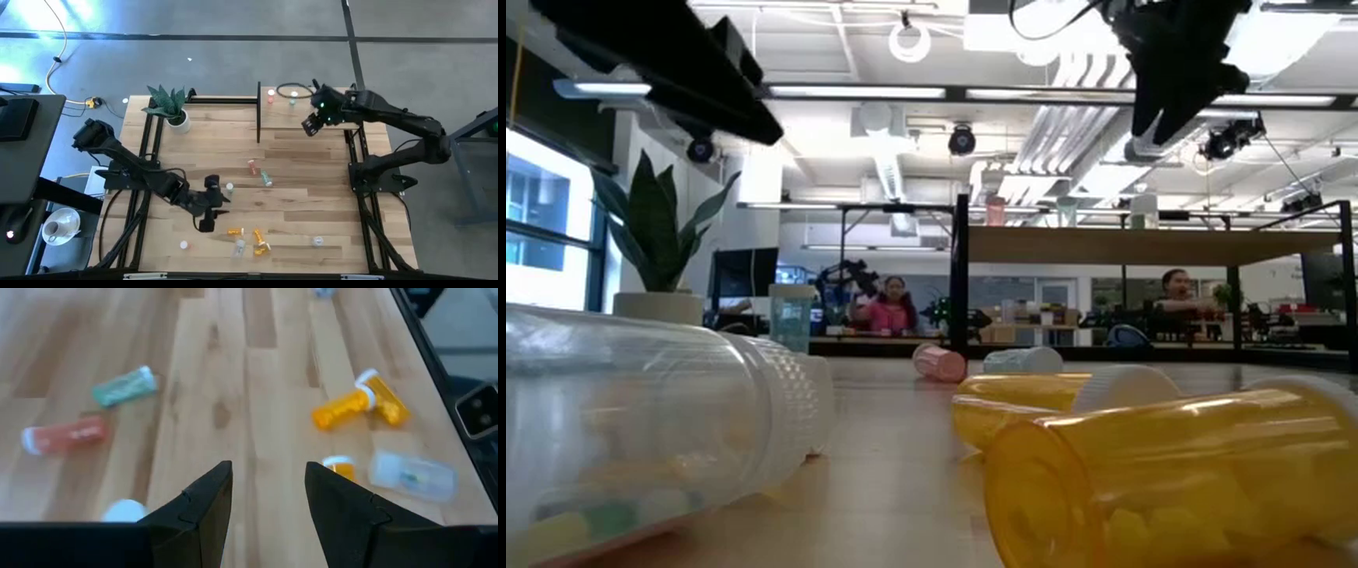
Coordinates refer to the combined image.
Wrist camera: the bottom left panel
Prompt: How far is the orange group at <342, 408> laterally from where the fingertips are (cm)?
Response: From here, 8.4 centimetres right.

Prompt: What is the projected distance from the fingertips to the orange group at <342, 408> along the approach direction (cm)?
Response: 15.6 centimetres forward.

